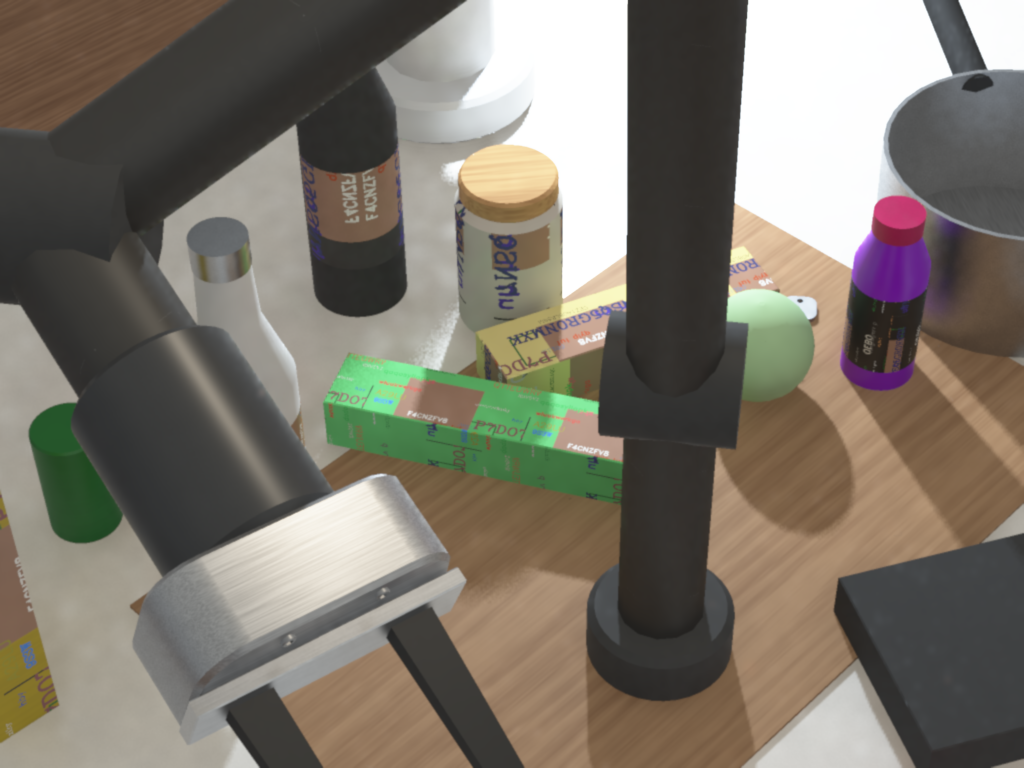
- For this image, determine the depth of point [219, 346]. Measure in feet. Leave out the unit.
= 2.2
- Please verify whether the lens is less than 7 ft from the cylinder seen at [70, 480].
= yep
- Depth difference? point [441, 188] vs. the box seen at [473, 427]. Measure in feet. Leave out the unit.
= 0.7
- Looking at this photo, what's the depth of the jar seen at [508, 235]? Measure in feet. Leave out the unit.
= 4.0
